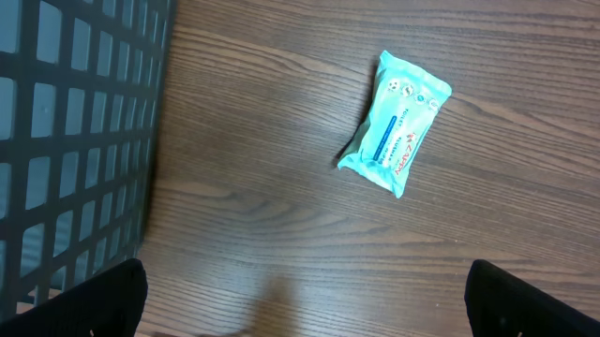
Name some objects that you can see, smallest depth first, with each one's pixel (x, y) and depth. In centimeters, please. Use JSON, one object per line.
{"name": "gray plastic basket", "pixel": [82, 81], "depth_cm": 17.2}
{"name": "light blue plastic packet", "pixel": [407, 98], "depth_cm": 30.2}

